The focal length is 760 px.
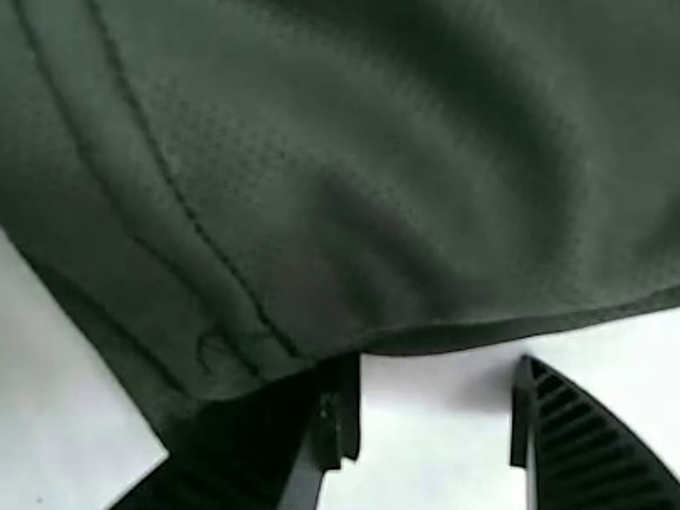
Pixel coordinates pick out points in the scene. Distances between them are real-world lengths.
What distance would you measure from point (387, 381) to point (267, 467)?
2.9 centimetres

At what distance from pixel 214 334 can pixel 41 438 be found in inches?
1.43

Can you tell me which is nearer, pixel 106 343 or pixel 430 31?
pixel 430 31

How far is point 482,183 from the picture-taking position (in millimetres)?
103

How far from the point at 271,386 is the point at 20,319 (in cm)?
3.9

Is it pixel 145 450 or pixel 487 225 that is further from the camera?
pixel 145 450

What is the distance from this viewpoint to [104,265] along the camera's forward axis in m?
0.111

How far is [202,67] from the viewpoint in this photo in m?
0.098

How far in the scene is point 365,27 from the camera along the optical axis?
9.8 cm

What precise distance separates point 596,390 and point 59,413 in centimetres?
8.7

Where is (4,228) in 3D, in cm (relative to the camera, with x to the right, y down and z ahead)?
(-4.7, -0.4, 11.1)

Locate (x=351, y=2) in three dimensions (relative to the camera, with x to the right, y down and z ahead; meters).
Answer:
(0.002, -0.032, 0.096)

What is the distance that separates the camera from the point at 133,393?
0.396 feet

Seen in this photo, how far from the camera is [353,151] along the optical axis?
101 mm

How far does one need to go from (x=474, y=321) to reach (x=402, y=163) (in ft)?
0.089

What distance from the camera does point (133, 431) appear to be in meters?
0.126

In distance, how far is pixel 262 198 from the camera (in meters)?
0.103

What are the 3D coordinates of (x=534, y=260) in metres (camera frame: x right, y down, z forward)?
(0.027, 0.001, 0.105)

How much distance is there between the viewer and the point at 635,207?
0.102 metres
